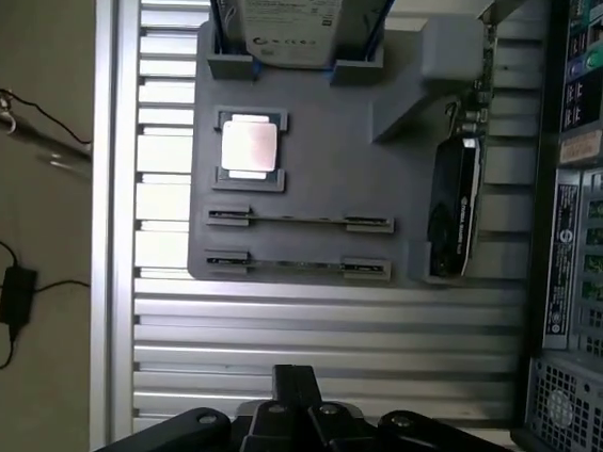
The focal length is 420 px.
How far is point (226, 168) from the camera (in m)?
0.33
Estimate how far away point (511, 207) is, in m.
0.34
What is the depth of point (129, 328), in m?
0.35
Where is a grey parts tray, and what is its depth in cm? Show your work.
Pixel: (340, 176)
Opposite edges: (313, 283), (322, 73)
Apparent size = sqrt((322 - 313)**2 + (283 - 73)**2) = 210 px
True size ~ 16.9 cm
Depth = focal length * true size / apparent size = 420 * 16.9 / 210 = 33.8 cm
